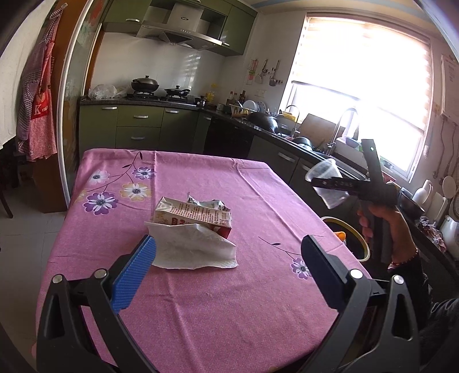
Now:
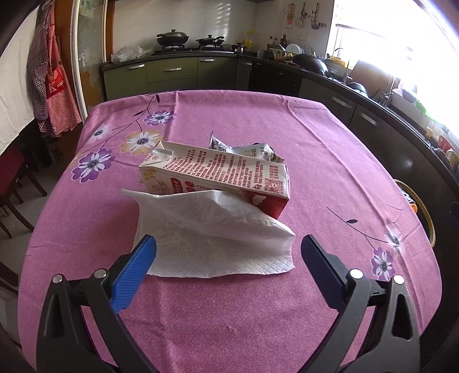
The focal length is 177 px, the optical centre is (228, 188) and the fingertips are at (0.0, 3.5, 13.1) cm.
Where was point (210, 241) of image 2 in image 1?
[191, 251]
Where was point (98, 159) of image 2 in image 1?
[104, 199]
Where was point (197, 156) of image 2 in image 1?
[184, 207]
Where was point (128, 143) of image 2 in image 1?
[126, 191]
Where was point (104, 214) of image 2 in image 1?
[122, 237]
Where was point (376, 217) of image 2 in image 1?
[296, 241]
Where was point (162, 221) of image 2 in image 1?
[164, 241]
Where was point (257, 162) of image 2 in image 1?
[215, 211]
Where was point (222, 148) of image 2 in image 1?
[195, 202]
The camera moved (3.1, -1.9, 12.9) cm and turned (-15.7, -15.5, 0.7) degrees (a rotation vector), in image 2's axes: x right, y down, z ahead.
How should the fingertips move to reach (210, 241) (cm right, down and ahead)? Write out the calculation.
Same point in image 1: (191, 251)
Lens distortion: too large to triangulate
Estimated depth: about 13.4 cm
Right of the camera: about -1.4 cm
Down from the camera: about 4.2 cm
From the fingertips = (right, down, depth) - fingertips = (-1.4, 4.2, 13.4) - (0.0, 3.5, 13.1) = (-1.4, 0.7, 0.3) cm
Would closing now pinch that exact spot? yes
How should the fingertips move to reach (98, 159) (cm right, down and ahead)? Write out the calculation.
Same point in image 1: (104, 199)
Lens distortion: significant, but it mostly cancels in the depth
Without the rotation = (104, 199) rotated by (15.7, 15.5, -0.7) degrees = (164, 153)
Shift in x = 164 - 98 = 66 px
Pixels from centre = 164 - 228 = -64 px
Depth = (focal length * move right - pixels from centre * move ahead) / shift = (177 * 3.1 - (-64) * 12.9) / 66 = (548.7 - (-825.6)) / 66 = 1374.3 / 66 = 20.8 cm
Right of the camera: about -19.2 cm
Down from the camera: about -4.3 cm
From the fingertips = (right, down, depth) - fingertips = (-19.2, -4.3, 20.8) - (0.0, 3.5, 13.1) = (-19.2, -7.8, 7.7) cm
Would closing now pinch that exact spot? no
